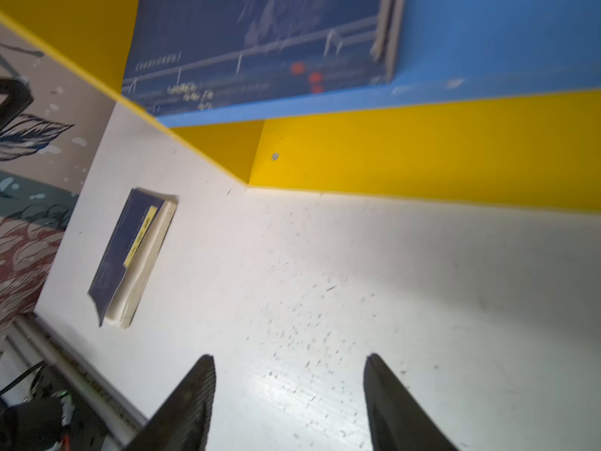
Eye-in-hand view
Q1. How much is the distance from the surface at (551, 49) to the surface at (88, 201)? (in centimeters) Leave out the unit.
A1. 68.0

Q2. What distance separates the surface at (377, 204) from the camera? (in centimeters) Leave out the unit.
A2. 25.3

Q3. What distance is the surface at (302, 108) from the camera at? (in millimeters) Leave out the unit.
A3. 146

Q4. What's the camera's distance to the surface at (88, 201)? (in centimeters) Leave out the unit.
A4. 51.1

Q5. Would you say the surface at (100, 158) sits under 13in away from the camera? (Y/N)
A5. N

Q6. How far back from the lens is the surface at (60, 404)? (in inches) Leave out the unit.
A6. 14.0

